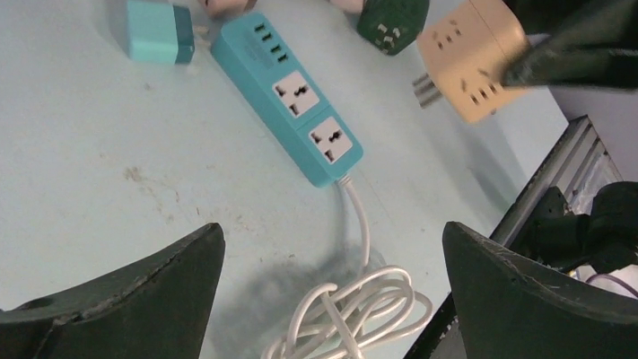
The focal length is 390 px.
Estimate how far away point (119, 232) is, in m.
0.264
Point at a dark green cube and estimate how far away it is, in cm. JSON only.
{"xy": [393, 17], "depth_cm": 39.9}
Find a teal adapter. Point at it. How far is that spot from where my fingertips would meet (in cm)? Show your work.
Where the fingertips would meet: pixel (332, 229), depth ≈ 14.9 cm
Teal adapter: pixel (253, 55), depth ≈ 31.9 cm
Forward = object depth - fingertip depth = 31.9 - 14.9 = 17.0 cm
Right of the fingertips ≈ -6.9 cm
Down from the fingertips ≈ -12.4 cm
Distance = sqrt(forward^2 + right^2 + down^2) = sqrt(17.0^2 + (-6.9)^2 + (-12.4)^2) = 22.1 cm
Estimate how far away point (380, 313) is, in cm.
34.0
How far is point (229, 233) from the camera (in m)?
0.304
